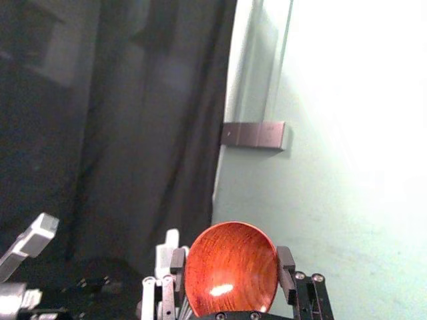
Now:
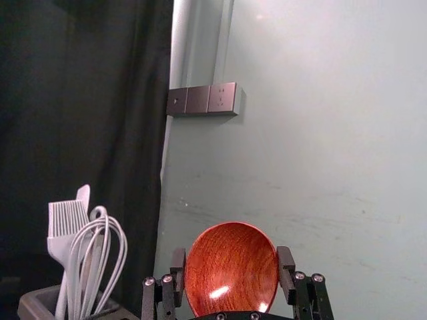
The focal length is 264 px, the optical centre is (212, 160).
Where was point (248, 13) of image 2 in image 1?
[298, 59]
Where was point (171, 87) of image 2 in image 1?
[225, 121]
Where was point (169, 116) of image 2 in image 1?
[222, 145]
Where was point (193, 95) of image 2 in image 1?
[245, 129]
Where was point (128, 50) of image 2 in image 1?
[191, 90]
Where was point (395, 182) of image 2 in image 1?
out of view
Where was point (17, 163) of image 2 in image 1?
[104, 184]
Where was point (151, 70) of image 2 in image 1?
[209, 106]
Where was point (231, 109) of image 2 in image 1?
[279, 146]
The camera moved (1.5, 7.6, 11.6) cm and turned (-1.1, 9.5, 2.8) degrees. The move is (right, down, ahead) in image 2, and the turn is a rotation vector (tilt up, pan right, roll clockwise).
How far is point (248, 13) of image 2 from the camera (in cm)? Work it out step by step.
Match in image 1: (298, 59)
Lens distortion: small
Without the rotation = (298, 59) rotated by (1.1, -9.5, -2.8) degrees = (247, 54)
Parallax in y = 54 - 13 = 41 px
Pixels from centre = 54 - 160 = -106 px
Depth = (focal length × move down - pixels from centre × move ahead) / parallax = (264 × 7.6 - (-106) × 11.6) / 41 = (2006.4 - (-1229.6)) / 41 = 3236 / 41 = 78.9 cm
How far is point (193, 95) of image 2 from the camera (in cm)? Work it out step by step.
Match in image 1: (245, 129)
Lens distortion: small
Without the rotation = (245, 129) rotated by (1.1, -9.5, -2.8) degrees = (199, 124)
Parallax in y = 124 - 95 = 29 px
Pixels from centre = 124 - 160 = -36 px
Depth = (focal length × move down - pixels from centre × move ahead) / parallax = (264 × 7.6 - (-36) × 11.6) / 29 = (2006.4 - (-417.6)) / 29 = 2424 / 29 = 83.6 cm
